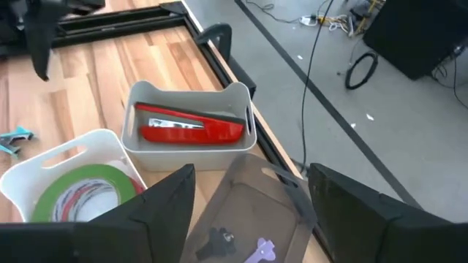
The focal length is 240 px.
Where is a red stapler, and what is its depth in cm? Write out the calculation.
Location: (176, 125)
Opposite edges: (143, 121), (241, 136)
Size in pixels = sqrt((241 - 143)^2 + (136 - 121)^2) = 99 px
Real size: about 16.8 cm
Distance = focal length * real size / size in pixels = 240 * 16.8 / 99 = 40.7 cm
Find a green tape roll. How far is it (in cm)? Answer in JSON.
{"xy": [104, 172], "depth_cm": 32.7}
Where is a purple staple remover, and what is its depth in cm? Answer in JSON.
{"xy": [264, 245], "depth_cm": 31.4}
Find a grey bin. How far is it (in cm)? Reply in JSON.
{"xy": [161, 157], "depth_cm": 33.9}
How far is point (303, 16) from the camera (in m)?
2.325
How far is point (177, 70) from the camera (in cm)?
52.4
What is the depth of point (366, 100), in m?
1.774
